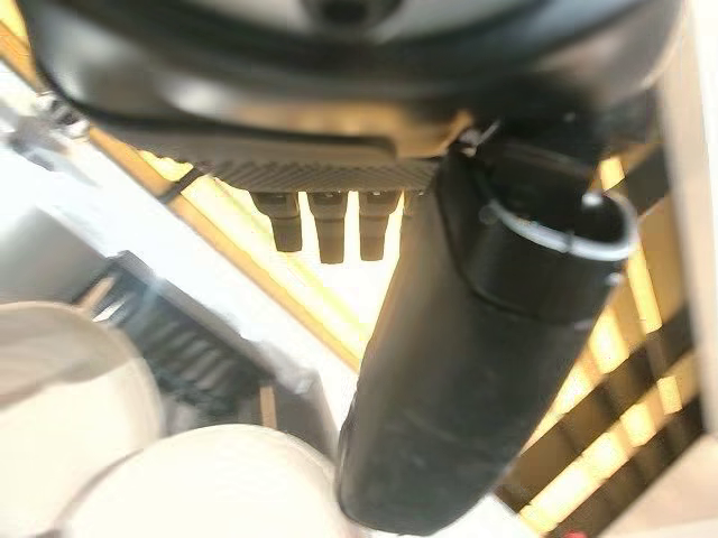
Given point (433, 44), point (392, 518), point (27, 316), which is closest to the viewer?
point (433, 44)

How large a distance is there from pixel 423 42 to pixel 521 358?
49mm

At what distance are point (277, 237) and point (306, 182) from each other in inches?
2.50

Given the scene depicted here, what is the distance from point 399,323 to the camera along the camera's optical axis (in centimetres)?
6.5

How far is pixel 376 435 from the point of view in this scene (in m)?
0.078

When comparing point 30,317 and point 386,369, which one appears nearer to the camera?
point 386,369

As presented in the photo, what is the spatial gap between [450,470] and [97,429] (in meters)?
0.260

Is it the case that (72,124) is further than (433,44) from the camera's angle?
Yes

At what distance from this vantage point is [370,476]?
0.085m

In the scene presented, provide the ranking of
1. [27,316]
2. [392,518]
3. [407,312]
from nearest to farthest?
[407,312], [392,518], [27,316]

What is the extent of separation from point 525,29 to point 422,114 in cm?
1.6

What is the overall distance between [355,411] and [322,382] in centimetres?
38.5

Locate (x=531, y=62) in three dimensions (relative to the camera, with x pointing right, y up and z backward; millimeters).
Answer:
(20, 28, -43)

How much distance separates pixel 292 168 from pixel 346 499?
0.302ft

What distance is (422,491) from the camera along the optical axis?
0.267 feet

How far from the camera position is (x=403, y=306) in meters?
0.064

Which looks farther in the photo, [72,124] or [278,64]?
[72,124]

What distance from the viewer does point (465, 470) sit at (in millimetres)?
74

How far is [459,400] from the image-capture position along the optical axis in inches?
2.51

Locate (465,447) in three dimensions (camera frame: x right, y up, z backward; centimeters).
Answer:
(1.9, -3.4, -7.0)

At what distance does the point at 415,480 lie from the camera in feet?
0.260

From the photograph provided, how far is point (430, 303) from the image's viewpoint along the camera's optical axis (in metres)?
0.059

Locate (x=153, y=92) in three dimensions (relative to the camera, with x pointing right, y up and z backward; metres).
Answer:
(-0.033, 0.029, -0.050)
